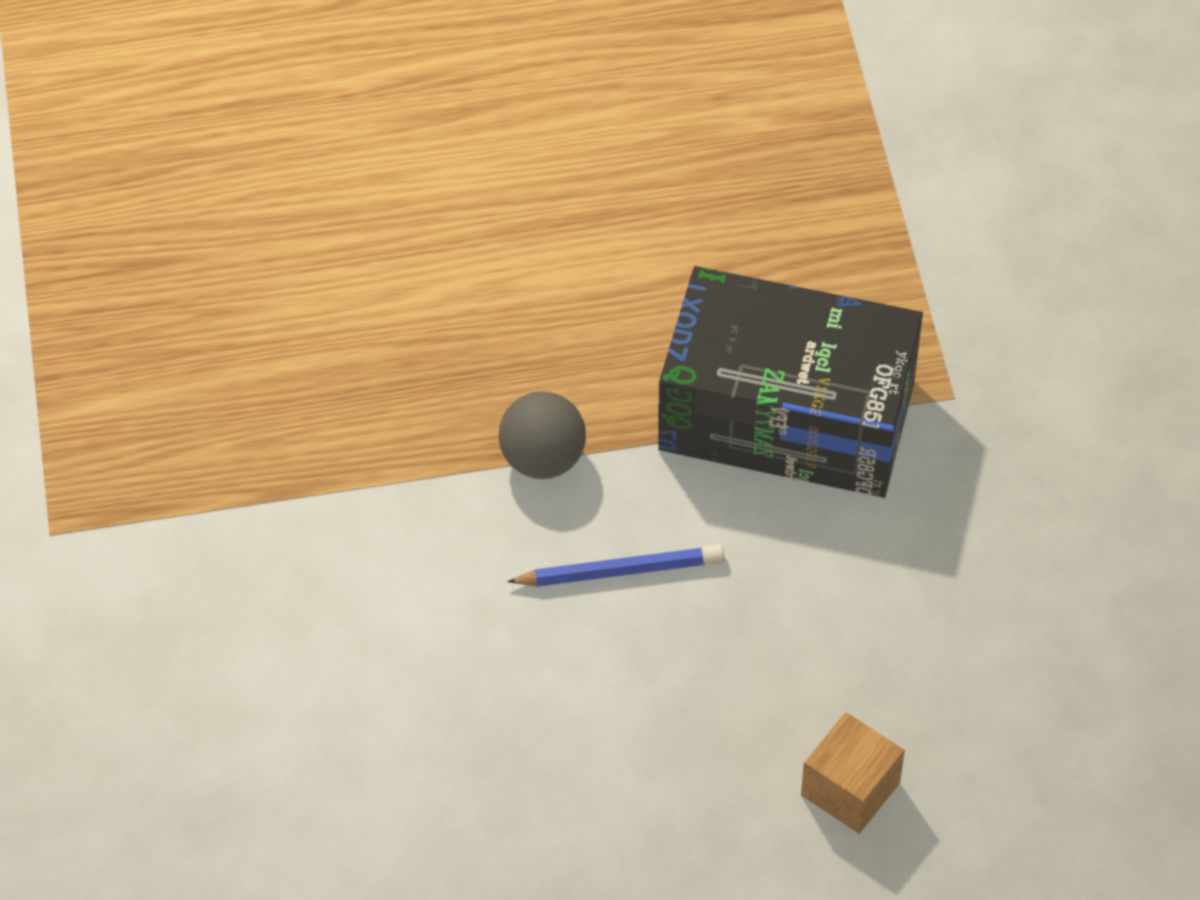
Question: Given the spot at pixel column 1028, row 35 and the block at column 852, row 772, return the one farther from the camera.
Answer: the spot at pixel column 1028, row 35

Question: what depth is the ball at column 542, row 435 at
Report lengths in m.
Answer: 1.57 meters

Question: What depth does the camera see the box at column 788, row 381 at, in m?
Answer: 1.56 meters

